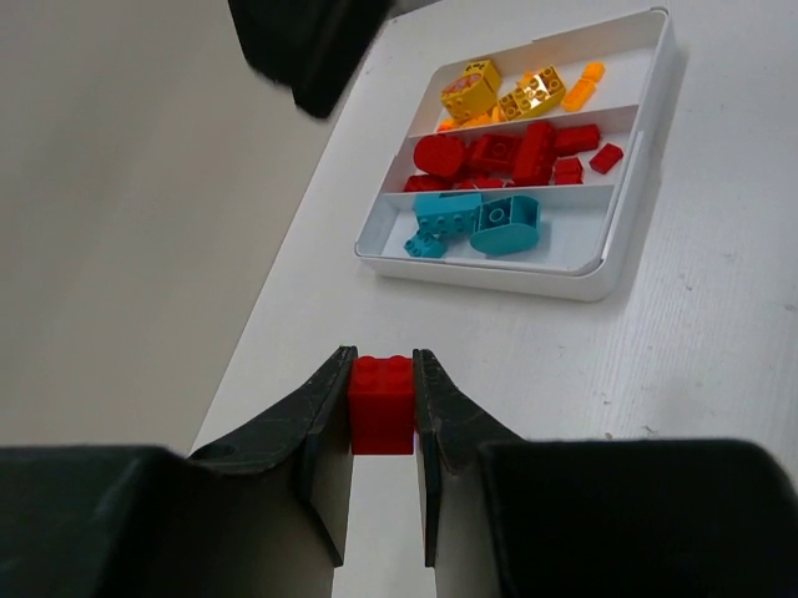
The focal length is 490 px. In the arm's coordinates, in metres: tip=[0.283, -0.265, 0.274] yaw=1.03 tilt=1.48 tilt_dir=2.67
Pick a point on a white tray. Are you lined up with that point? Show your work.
White tray: at (620, 257)
Going straight down, the gripper lands at: (615, 496)
Error right in the image ≈ 0.048 m
Error up in the image ≈ 0.172 m
Image right, in the arm's axes = (cos(yaw), sin(yaw)) = (cos(1.03), sin(1.03)) = (0.515, 0.857)
Image up, in the arm's axes = (-sin(yaw), cos(yaw)) = (-0.857, 0.515)
Move = error right · image right + error up · image up = 0.048 · (0.515, 0.857) + 0.172 · (-0.857, 0.515) = (-0.123, 0.130) m
New position = tip + move = (0.283, -0.265) + (-0.123, 0.130) = (0.160, -0.135) m
Distance to move = √((-0.123)² + 0.130²) = 0.179 m
Lined up (within 0.02 m)? 0.179 ≥ 0.02, so no
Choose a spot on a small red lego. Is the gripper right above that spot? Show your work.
Small red lego: at (379, 410)
Going straight down, the gripper lands at: (615, 496)
Error right in the image ≈ 0.012 m, after correcting for the viewing angle (in raw pixels, the point is left of the landing spot)
Error up in the image ≈ -0.024 m, after correcting for the viewing angle (in raw pixels, the point is above the landing spot)
Image right, in the arm's axes = (cos(yaw), sin(yaw)) = (cos(1.03), sin(1.03)) = (0.515, 0.857)
Image up, in the arm's axes = (-sin(yaw), cos(yaw)) = (-0.857, 0.515)
Move = error right · image right + error up · image up = 0.012 · (0.515, 0.857) + (-0.024) · (-0.857, 0.515) = (0.027, -0.002) m
New position = tip + move = (0.283, -0.265) + (0.027, -0.002) = (0.310, -0.267) m
Distance to move = √(0.027² + (-0.002)²) = 0.027 m
Lined up (within 0.02 m)? 0.027 ≥ 0.02, so no
